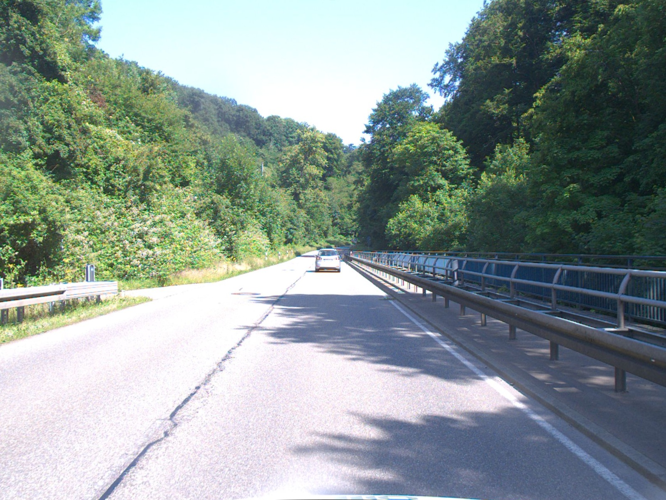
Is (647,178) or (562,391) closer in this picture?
(562,391)

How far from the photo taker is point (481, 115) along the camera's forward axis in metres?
78.1

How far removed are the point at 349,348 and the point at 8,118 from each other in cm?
2163

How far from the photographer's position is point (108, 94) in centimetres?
4144

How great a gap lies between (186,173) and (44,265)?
23405 mm

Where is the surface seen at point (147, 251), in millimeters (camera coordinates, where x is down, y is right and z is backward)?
(82, -7845, -28299)

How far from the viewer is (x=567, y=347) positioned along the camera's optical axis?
866 centimetres

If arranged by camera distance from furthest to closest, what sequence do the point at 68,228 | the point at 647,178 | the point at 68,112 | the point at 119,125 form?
the point at 119,125 → the point at 647,178 → the point at 68,112 → the point at 68,228

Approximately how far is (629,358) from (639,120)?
32677 mm

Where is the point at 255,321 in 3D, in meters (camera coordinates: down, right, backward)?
(1.29, -1.47, -12.82)

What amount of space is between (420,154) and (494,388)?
236 ft

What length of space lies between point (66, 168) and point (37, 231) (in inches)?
368

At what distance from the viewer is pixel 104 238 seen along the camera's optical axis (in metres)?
27.8

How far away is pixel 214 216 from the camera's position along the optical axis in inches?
1765

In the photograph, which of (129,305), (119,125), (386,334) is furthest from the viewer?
(119,125)

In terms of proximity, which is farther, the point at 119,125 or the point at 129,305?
the point at 119,125

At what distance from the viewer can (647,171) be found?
109ft

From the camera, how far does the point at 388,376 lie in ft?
23.3

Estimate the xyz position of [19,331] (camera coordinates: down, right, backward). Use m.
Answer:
(1.28, -5.20, -11.12)

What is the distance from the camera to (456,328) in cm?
1158

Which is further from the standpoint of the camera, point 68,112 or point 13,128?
point 68,112

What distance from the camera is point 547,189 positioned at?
118 feet

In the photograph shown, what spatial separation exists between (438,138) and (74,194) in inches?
2151
